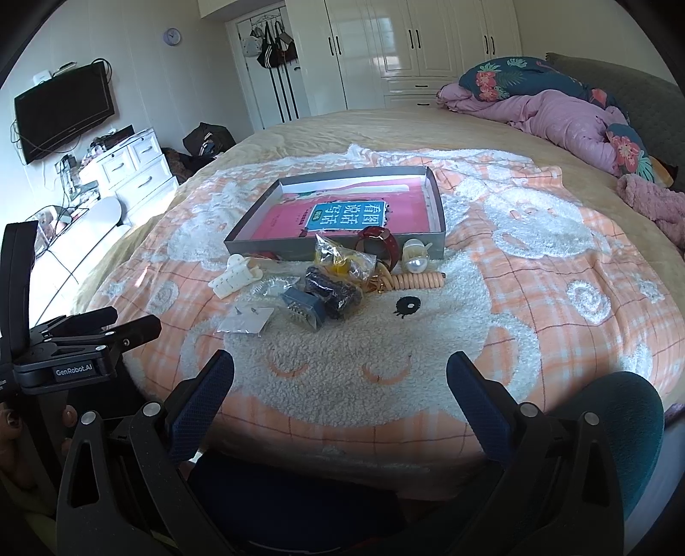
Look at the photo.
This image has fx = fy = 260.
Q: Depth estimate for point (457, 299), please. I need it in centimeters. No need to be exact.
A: Depth: 25cm.
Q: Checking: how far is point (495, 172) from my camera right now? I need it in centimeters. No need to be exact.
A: I'd say 46cm.
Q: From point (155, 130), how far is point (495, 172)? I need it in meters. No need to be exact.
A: That's roughly 2.39m.
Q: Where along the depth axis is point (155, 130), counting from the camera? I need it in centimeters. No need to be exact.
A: I'd say 151cm.
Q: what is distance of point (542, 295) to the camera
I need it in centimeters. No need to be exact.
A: Looks like 22cm.
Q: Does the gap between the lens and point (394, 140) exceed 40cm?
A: yes
